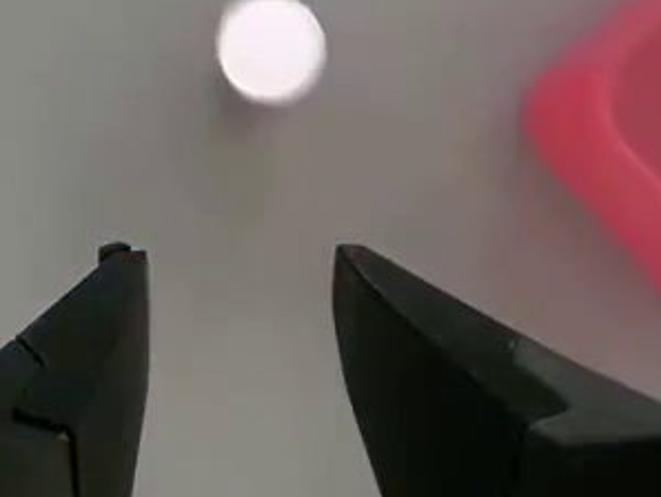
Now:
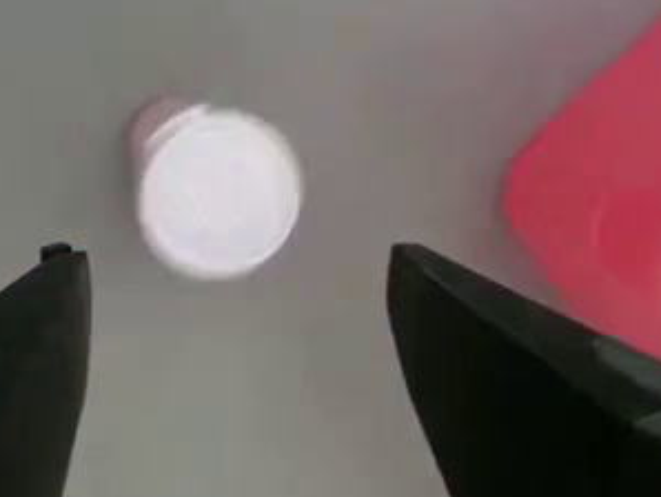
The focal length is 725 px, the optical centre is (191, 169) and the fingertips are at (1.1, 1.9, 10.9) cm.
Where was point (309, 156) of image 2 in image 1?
[363, 83]
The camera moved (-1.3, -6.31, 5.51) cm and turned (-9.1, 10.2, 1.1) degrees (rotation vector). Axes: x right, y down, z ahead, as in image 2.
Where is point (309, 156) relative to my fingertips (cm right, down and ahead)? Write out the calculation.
Match in image 1: (363, 83)
Lens distortion: small
With the camera's turn undone = (363, 83) rotated by (9.1, -10.2, -1.1) degrees = (231, -36)
Disparity in y = -36 - 156 = -192 px
Pixels from centre = -36 - 169 = -205 px
Depth = (focal length * move down - pixels from centre * move ahead) / disparity = (725 * (-6.31) - (-205) * 5.51) / (-192) = (-4574.75 - (-1129.55)) / (-192) = -3445.2 / (-192) = 17.9 cm
Right of the camera = (x - centre x) * depth / focal length = (309 - 191) * 17.9 / 725 = 2.9 cm
Down from the camera = (y - centre y) * depth / focal length = (156 - 169) * 17.9 / 725 = -0.3 cm
Offset = (right, down, depth) - fingertips = (2.9, -0.3, 17.9) - (1.1, 1.9, 10.9) = (1.8, -2.2, 7.0) cm
Between the fingers? no
